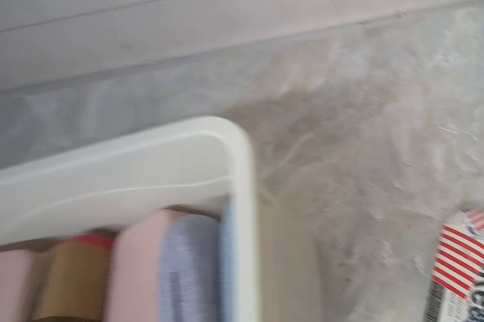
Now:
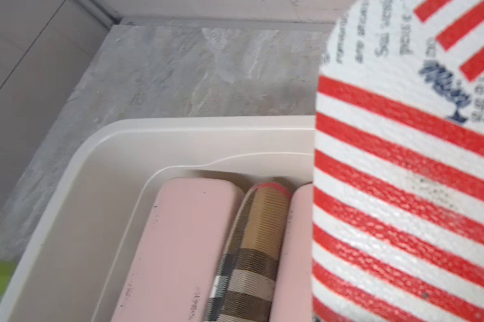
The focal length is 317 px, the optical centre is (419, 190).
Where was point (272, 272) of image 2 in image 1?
out of view
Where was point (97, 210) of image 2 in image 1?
out of view
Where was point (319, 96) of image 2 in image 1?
moved
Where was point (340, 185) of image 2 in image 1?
moved
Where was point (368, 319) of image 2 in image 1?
moved
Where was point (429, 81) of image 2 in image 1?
out of view
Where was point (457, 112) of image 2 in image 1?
out of view
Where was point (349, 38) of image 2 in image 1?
moved
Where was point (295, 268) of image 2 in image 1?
out of view
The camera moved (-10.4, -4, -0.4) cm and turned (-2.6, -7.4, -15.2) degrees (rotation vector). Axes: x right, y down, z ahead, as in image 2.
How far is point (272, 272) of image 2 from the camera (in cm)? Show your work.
Match in image 1: out of view, so can't triangulate
Depth by eye ≈ 27.6 cm
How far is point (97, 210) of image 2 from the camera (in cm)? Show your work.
Match in image 1: out of view, so can't triangulate
Depth by eye ≈ 27.5 cm
